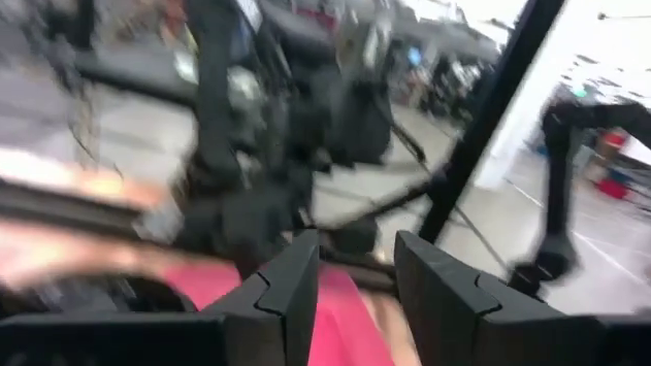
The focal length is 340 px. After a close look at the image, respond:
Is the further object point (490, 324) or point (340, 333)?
point (340, 333)

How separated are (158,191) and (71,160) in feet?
6.32

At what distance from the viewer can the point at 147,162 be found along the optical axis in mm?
2335

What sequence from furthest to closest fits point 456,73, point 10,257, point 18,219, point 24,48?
1. point 456,73
2. point 24,48
3. point 18,219
4. point 10,257

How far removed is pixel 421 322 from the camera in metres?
0.08

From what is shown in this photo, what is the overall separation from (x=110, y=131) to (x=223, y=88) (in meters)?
2.61

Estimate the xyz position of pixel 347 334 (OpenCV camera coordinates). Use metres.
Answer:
(0.030, 0.212, 0.461)

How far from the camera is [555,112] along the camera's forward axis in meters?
0.57

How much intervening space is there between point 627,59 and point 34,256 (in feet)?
17.14

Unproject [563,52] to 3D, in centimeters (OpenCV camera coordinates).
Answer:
(234.2, -128.7, 324.2)

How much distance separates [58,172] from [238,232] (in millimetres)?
502

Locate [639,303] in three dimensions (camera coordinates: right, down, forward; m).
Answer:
(2.414, 0.930, 2.519)

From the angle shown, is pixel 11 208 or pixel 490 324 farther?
pixel 11 208

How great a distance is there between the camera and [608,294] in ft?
8.22

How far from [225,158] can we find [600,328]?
0.46 m

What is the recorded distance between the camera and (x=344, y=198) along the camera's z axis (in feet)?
9.12

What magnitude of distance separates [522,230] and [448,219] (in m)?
3.31

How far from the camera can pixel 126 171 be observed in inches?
84.68

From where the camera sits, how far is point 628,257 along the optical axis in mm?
3263

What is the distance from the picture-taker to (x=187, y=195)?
0.46m

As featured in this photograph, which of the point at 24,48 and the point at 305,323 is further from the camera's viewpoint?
the point at 24,48

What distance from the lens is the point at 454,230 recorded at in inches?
111.14

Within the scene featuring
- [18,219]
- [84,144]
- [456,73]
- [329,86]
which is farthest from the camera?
[456,73]
